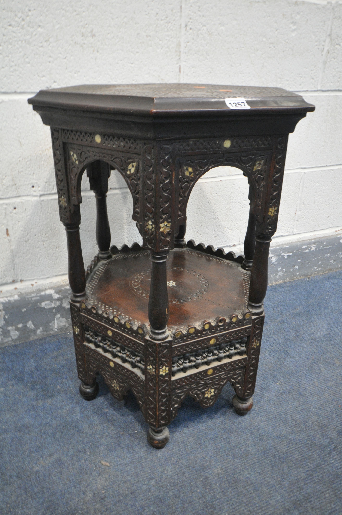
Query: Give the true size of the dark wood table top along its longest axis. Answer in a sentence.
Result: At its longest, the dark wood table top measures roughly 0.384 meters.
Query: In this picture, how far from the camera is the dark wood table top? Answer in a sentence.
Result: The dark wood table top lies at roughly 0.684 meters from the camera.
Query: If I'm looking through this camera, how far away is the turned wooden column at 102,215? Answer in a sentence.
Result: The range from the camera to the turned wooden column at 102,215 is 1.081 meters.
